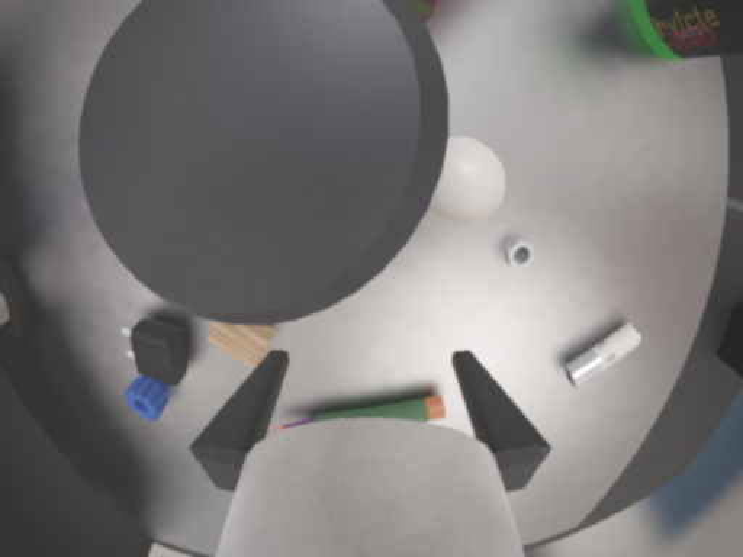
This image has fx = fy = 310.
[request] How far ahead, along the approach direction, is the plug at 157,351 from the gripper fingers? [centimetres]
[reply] 4.3 centimetres
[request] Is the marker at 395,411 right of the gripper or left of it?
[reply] right
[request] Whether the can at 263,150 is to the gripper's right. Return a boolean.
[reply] false
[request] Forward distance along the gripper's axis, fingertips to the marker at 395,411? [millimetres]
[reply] 57 millimetres
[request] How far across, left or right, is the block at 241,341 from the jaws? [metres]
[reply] 0.079 metres left
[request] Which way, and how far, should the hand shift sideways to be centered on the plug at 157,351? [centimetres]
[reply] 14.3 centimetres left
